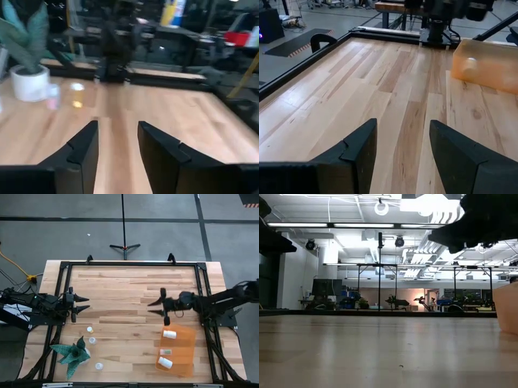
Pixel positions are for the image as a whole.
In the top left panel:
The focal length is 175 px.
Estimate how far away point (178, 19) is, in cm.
104.7
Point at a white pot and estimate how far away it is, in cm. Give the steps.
Pixel: (31, 83)
Edge pixels: (12, 83), (49, 83)
Span in pixels = 49 - 12 = 37 px
True span ~ 9.6 cm
Distance = focal length * true span / span in pixels = 175 * 9.6 / 37 = 45.4 cm
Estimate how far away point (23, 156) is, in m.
0.31
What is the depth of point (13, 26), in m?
0.37
